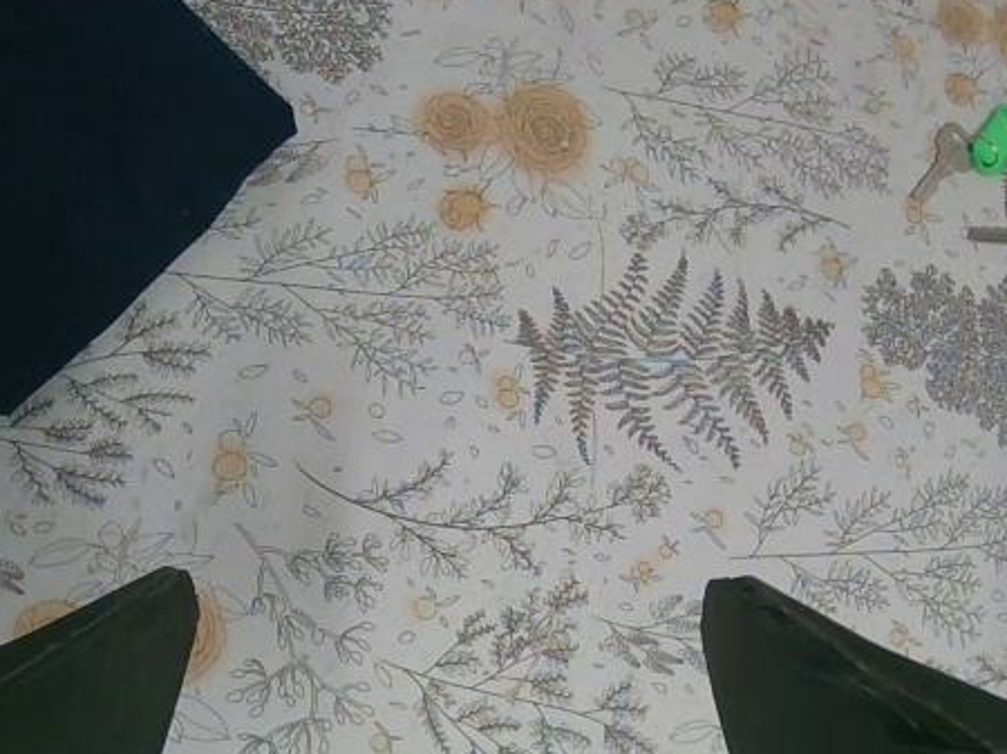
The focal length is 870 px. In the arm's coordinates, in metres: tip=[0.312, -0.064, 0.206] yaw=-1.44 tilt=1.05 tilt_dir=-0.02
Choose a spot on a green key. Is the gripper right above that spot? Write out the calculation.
Green key: pixel (994, 146)
Where the gripper would land: (319, 607)
Gap right in the picture: about 0.336 m
Gap up in the picture: about 0.238 m
Picture right, in the arm's axes = (cos(yaw), sin(yaw)) = (cos(-1.44), sin(-1.44)) = (0.130, -0.991)
Picture up, in the arm's axes = (-sin(yaw), cos(yaw)) = (0.991, 0.130)
Move = gap right * picture right + gap up * picture up = 0.336 * (0.130, -0.991) + 0.238 * (0.991, 0.130) = (0.280, -0.302) m
New position = tip + move = (0.312, -0.064) + (0.280, -0.302) = (0.592, -0.366) m
Length of the move = sqrt(0.280^2 + (-0.302)^2) = 0.412 m
Lined up (within 0.02 m)? 0.412 >= 0.02, so no
